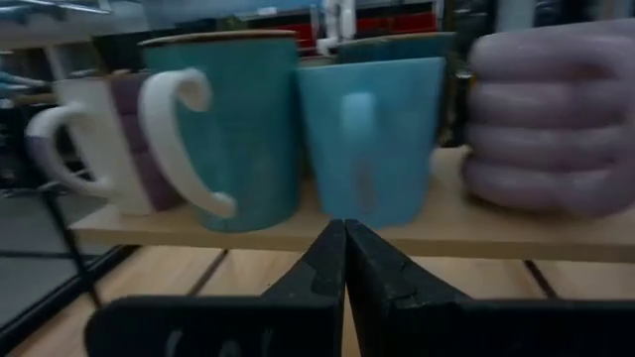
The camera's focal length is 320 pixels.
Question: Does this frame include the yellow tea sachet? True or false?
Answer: false

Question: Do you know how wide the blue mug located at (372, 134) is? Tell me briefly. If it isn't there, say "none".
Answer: Around 3.1 inches, I'd say.

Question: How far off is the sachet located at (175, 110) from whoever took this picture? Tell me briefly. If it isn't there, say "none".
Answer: none

